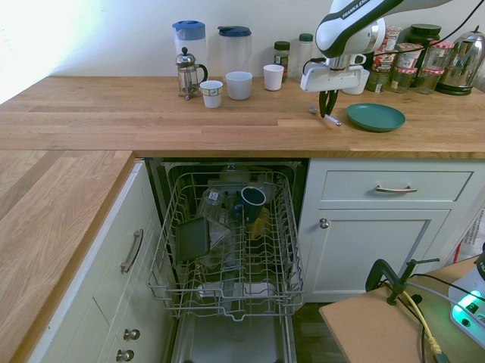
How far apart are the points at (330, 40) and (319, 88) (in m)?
0.207
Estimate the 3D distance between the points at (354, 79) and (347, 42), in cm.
23.9
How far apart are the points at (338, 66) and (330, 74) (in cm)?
4.1
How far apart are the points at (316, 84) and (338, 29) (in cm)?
21.9
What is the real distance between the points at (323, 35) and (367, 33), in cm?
10.6
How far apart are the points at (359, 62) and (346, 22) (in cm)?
23.9
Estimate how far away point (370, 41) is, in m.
0.737
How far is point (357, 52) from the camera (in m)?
0.757
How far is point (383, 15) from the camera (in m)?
0.610
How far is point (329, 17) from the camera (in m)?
0.709
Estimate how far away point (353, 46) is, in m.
0.728
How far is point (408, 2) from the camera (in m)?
0.570
